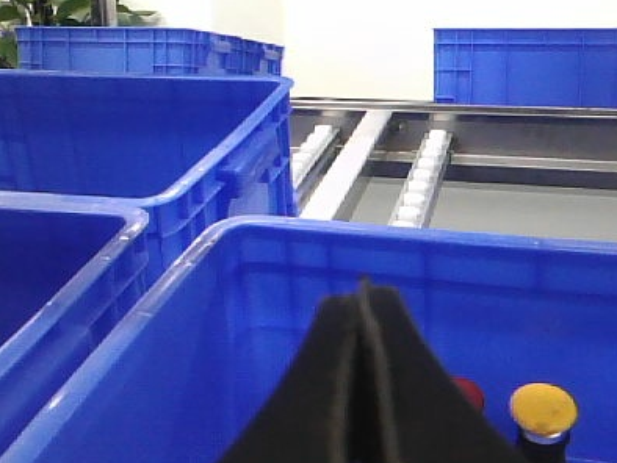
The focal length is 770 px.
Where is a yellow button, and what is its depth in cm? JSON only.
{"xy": [542, 407], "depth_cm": 46.1}
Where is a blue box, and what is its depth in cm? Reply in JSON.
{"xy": [486, 66], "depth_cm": 150.1}
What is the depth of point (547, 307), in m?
0.485
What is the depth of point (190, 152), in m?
0.882
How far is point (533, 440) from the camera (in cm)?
45.5
